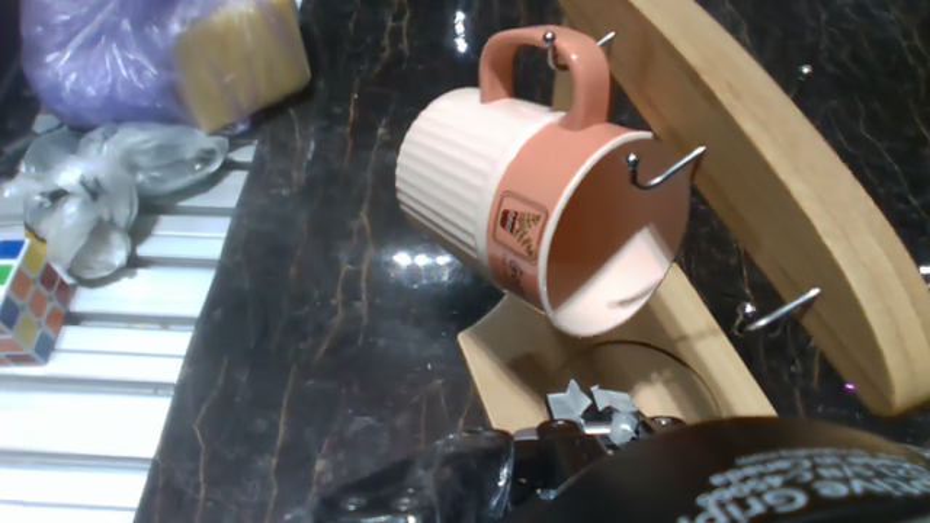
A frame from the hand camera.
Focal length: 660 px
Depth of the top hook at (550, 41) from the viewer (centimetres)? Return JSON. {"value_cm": 23.2}
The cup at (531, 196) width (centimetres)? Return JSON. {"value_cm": 8.2}
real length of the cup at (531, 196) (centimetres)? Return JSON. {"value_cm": 12.2}
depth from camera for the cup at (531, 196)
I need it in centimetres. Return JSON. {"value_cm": 23.5}
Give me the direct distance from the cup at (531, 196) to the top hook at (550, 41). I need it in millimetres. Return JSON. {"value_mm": 55}
